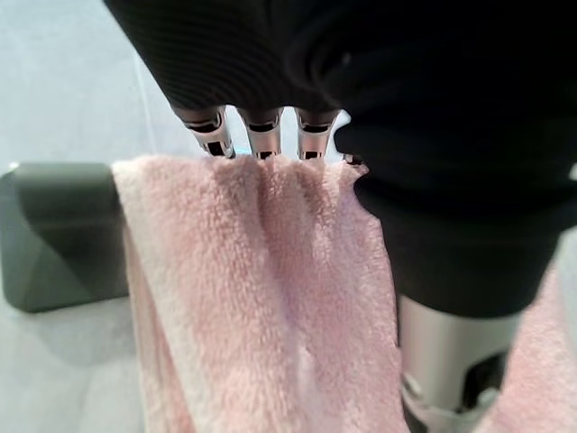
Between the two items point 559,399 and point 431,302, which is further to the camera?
point 559,399

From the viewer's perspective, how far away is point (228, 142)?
13.5 centimetres

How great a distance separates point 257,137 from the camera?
0.128 metres

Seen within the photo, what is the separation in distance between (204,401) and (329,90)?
0.135 m

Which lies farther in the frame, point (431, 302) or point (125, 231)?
point (125, 231)

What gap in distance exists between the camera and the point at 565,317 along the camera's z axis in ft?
0.592

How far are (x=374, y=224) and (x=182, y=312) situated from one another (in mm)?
103

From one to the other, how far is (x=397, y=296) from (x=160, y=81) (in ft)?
0.314

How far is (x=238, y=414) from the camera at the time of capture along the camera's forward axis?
0.417ft

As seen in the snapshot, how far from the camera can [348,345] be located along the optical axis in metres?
0.150

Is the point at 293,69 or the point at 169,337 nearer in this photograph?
the point at 293,69

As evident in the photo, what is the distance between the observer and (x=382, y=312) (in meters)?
0.155

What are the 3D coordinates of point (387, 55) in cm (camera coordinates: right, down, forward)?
(1.5, -2.9, 4.7)

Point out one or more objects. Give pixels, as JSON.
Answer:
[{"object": "towel", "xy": [261, 289]}]

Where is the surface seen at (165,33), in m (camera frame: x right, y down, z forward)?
(-0.030, -0.046, 0.065)

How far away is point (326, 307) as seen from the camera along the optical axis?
146 mm

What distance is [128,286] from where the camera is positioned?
142mm

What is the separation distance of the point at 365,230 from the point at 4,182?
0.175 metres
